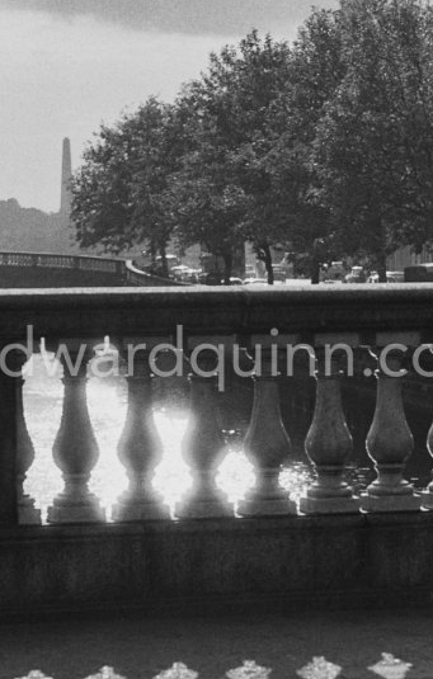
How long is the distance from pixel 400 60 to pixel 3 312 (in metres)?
44.6

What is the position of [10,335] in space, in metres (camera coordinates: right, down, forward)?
(-0.72, -0.01, 7.00)

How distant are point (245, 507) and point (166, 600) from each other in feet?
1.48

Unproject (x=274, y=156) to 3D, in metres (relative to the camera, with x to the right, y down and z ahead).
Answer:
(1.80, -5.64, 61.65)

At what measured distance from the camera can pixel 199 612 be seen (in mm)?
6986

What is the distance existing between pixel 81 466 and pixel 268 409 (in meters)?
0.72

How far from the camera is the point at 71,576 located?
22.8 feet

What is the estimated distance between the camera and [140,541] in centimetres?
702

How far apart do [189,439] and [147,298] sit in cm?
54

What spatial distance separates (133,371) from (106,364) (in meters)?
63.1

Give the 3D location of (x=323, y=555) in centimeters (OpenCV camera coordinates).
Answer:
(38, 78, 717)

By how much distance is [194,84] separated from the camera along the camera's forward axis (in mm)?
76314

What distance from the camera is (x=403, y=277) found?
80.0 metres

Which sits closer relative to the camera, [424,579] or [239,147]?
[424,579]

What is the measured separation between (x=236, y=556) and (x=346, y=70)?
173ft

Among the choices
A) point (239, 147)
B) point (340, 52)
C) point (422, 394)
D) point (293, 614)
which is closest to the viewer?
point (293, 614)

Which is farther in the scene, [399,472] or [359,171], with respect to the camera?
[359,171]

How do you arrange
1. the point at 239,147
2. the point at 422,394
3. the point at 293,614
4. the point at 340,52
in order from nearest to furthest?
the point at 293,614 → the point at 422,394 → the point at 340,52 → the point at 239,147

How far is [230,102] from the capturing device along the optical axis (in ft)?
240

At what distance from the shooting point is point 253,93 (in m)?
72.6

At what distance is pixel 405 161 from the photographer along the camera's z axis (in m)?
49.4

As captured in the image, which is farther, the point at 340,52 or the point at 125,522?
the point at 340,52

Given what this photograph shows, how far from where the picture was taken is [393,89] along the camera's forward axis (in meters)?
50.1
